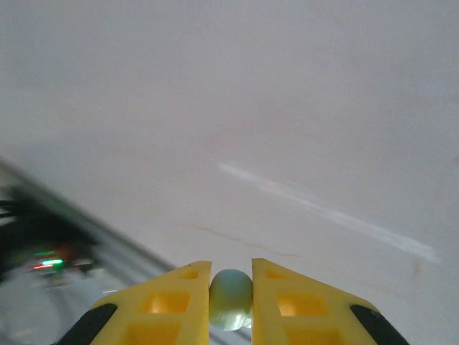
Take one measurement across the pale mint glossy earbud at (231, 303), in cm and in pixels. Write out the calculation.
Actual size: about 1.7 cm
Opposite edges: (231, 269), (231, 330)
Size in pixels = 330 - 269 = 61 px
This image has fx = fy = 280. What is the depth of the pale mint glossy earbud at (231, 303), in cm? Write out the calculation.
Distance from the camera = focal length * actual size / size in pixels = 280 * 1.7 / 61 = 7.8 cm
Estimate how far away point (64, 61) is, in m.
0.295
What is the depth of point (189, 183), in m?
0.259
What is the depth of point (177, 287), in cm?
7.1
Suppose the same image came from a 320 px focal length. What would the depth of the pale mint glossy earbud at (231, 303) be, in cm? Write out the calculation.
Distance from the camera = focal length * actual size / size in pixels = 320 * 1.7 / 61 = 8.9 cm
